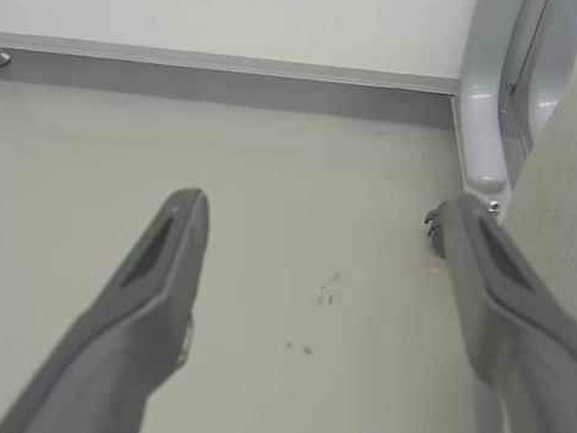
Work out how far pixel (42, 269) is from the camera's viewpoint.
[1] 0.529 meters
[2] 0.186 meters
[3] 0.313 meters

[1]

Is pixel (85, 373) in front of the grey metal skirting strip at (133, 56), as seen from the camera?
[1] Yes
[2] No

[1]

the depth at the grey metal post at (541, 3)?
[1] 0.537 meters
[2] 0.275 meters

[1]

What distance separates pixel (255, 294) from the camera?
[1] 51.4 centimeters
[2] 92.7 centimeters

[1]

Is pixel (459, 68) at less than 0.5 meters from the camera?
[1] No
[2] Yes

[1]

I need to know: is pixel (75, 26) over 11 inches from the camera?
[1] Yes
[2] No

[1]

